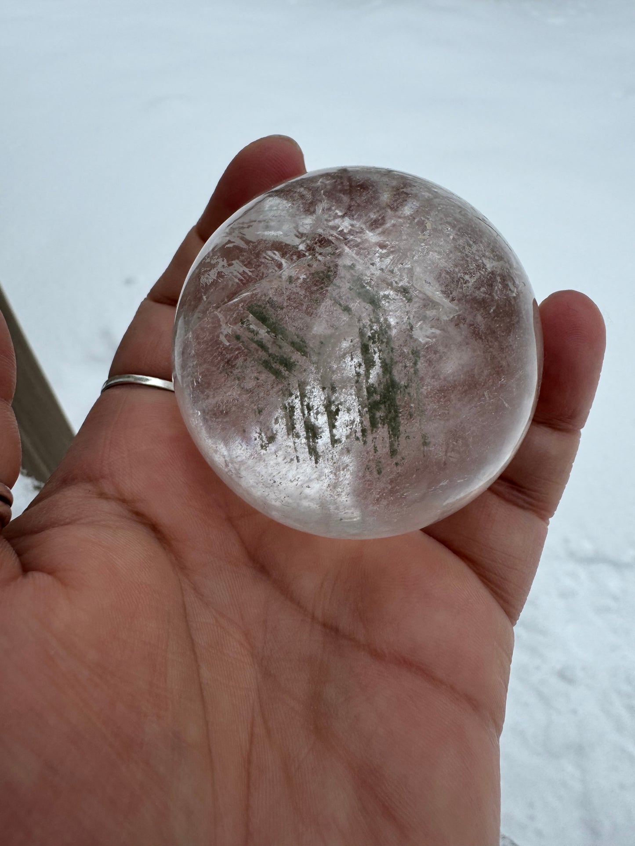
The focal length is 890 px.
Q: Estimate the true distance between the clear quartz sphere @ 357,353 and the point at 282,639.
A: 6 inches B: 2 inches C: 1 inch D: 3 inches
A: B
Q: Need the closer of the clear quartz sphere @ 357,353 and the silver ring @ 137,382 to the camera.
A: the silver ring B: the clear quartz sphere
A: B
Q: Guess how far the point at 59,509 is from the lens.
A: 10 inches B: 25 inches C: 16 inches D: 6 inches
A: D
Q: Can you tell how far the point at 282,639 is from the camera?
A: 14 inches B: 9 inches C: 6 inches
A: C
